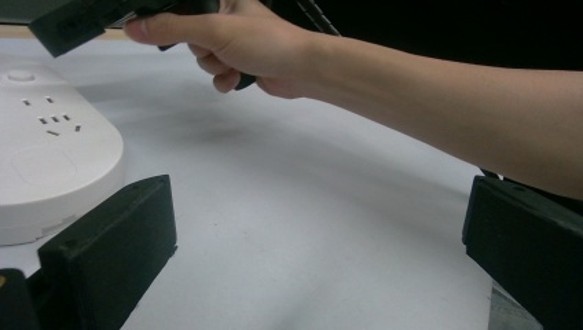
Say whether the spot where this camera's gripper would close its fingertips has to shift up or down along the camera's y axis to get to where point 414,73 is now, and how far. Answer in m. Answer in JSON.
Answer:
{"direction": "up", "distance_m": 0.076}

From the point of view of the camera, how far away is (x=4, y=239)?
0.489 ft

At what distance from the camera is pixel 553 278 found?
61mm

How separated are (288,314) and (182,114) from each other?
8.58 inches

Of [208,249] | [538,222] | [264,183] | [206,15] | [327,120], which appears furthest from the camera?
[327,120]

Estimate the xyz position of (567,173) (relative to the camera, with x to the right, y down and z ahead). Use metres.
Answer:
(0.205, 0.006, 0.220)

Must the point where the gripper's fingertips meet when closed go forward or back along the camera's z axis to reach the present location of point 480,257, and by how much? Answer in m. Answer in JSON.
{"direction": "back", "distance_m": 0.036}

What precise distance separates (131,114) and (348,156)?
0.226 m

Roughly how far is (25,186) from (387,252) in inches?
9.23

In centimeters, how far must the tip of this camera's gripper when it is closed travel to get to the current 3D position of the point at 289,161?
18.2

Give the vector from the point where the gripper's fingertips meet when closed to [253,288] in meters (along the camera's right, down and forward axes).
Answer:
(-0.032, 0.066, 0.064)

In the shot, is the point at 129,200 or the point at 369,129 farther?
the point at 369,129

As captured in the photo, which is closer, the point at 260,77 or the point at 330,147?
the point at 260,77

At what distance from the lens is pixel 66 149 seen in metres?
0.177

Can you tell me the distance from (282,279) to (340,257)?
1.99 inches

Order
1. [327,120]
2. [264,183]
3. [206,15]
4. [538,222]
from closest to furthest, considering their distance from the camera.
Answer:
[538,222] → [206,15] → [264,183] → [327,120]

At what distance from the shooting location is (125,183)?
210 millimetres

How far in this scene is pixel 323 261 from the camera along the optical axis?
0.686 ft

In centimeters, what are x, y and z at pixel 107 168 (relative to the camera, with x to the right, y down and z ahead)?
(-10.9, 0.2, 17.6)

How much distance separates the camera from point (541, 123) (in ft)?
0.695

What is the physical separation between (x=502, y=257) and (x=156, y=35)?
23.5 centimetres

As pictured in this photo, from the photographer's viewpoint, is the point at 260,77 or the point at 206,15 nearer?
the point at 206,15

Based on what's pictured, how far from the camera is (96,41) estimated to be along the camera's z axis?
0.372m

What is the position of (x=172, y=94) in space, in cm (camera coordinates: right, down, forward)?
(-13.1, -7.8, 32.8)

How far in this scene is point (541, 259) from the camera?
63 millimetres

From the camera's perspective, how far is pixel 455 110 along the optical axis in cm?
22.2

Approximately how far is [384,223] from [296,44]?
0.168 meters
